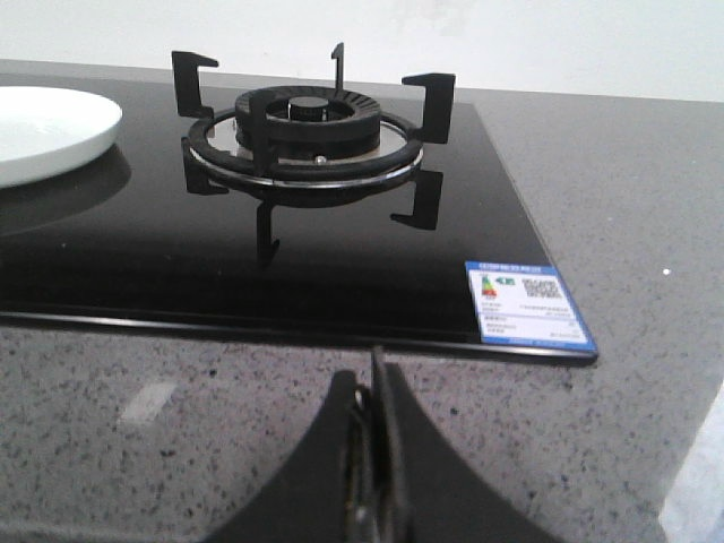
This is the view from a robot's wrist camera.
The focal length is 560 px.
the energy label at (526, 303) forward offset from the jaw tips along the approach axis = 13.6 centimetres
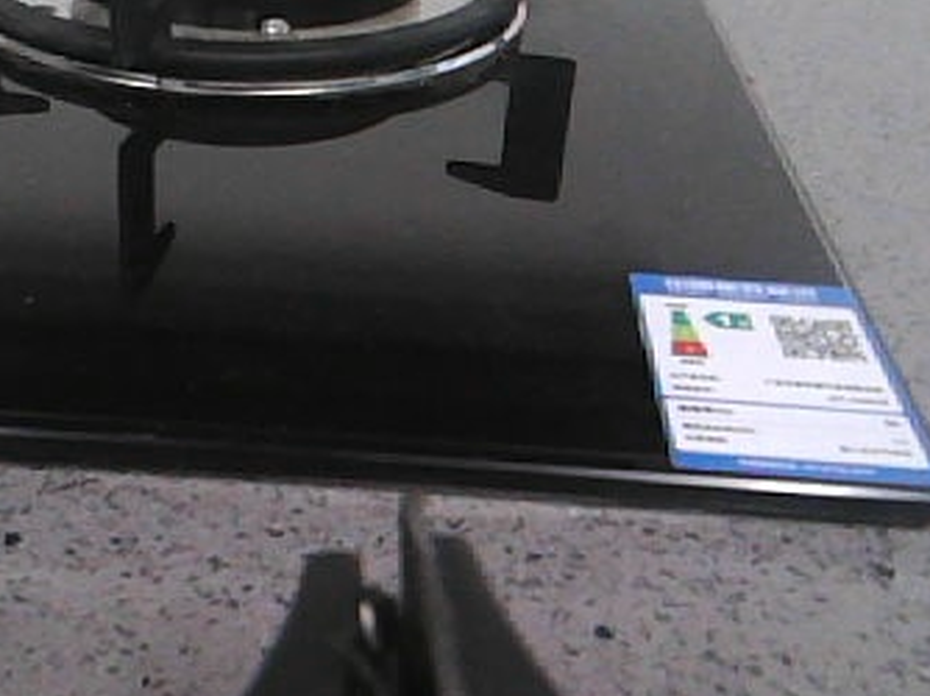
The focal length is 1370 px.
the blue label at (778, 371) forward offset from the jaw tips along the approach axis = 13.8 centimetres
